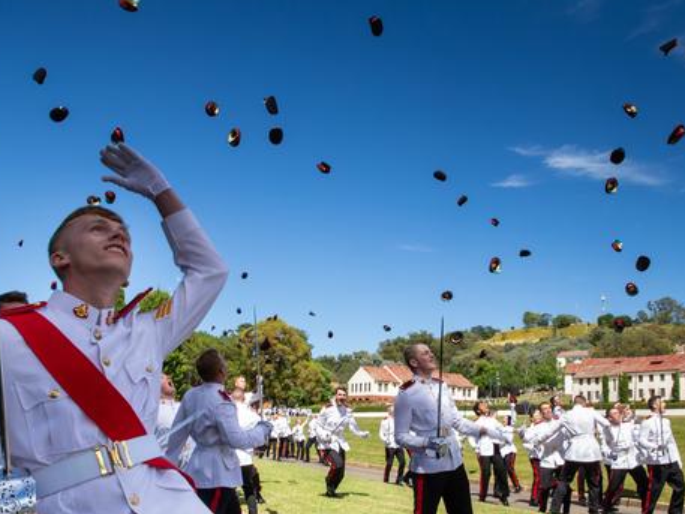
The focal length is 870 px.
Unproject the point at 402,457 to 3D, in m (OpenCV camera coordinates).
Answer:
(1.63, 5.46, 23.57)

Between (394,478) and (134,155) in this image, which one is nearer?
(134,155)

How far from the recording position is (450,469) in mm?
8411

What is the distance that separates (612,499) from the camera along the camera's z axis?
55.3 feet

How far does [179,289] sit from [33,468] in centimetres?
94

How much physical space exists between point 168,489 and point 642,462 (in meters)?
15.4

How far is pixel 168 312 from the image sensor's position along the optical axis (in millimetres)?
3383

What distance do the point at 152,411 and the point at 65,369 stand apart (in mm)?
408

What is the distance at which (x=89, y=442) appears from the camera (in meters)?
2.79

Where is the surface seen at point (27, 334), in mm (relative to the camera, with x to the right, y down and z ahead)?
(-1012, 251, 2866)

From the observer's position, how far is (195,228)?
3.47m

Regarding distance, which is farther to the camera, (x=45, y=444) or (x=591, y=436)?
(x=591, y=436)

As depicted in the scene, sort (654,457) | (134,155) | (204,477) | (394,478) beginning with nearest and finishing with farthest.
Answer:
(134,155), (204,477), (654,457), (394,478)

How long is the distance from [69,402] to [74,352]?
169mm

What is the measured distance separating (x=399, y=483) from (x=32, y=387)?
21.4m

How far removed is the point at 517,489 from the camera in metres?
22.0

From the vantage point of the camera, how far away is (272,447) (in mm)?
44494

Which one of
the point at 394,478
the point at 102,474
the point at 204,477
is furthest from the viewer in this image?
the point at 394,478

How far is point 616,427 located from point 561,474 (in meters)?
1.68

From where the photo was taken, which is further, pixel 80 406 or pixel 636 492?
pixel 636 492

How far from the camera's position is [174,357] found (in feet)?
252

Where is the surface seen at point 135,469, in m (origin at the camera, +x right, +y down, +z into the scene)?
(-0.67, 0.69, 2.86)

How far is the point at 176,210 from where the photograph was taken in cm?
347
